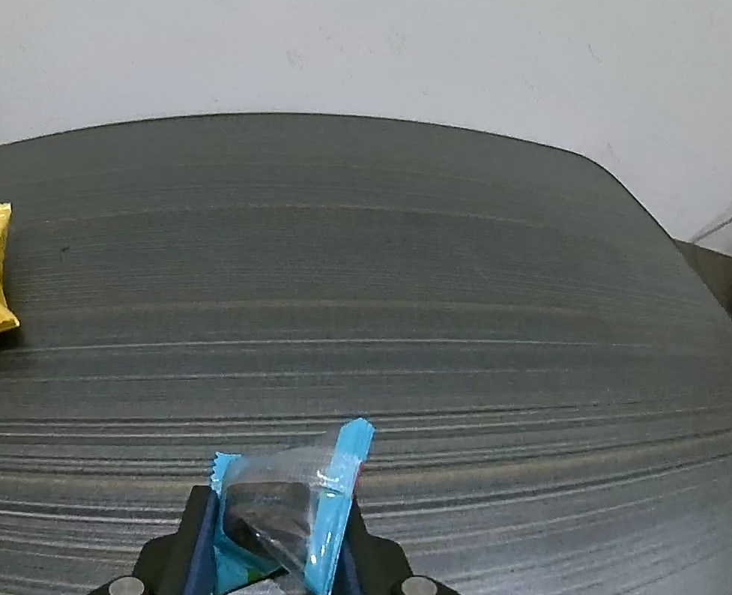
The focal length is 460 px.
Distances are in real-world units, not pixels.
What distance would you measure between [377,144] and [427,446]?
0.235 meters

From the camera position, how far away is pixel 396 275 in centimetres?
20.8

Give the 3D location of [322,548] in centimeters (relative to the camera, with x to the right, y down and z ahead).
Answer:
(-0.8, 5.3, 8.7)

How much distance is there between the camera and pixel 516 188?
307 mm

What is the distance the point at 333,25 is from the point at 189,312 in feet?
0.832

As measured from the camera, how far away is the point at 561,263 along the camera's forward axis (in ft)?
0.806

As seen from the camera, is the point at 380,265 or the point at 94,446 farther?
the point at 380,265

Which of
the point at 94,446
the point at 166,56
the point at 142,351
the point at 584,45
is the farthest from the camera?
the point at 584,45

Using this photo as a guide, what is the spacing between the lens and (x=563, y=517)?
0.437ft

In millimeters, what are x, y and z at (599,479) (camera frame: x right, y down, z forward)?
(89, 61, 147)

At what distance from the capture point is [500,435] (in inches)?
6.05

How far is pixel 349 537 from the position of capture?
0.090 metres

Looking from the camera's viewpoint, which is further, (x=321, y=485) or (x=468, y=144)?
(x=468, y=144)

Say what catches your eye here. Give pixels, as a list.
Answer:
- blue-and-clear snack packet (288, 509)

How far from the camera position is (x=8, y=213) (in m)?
0.180

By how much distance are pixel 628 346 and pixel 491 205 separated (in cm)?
11.8

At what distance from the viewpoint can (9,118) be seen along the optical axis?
28.0 centimetres
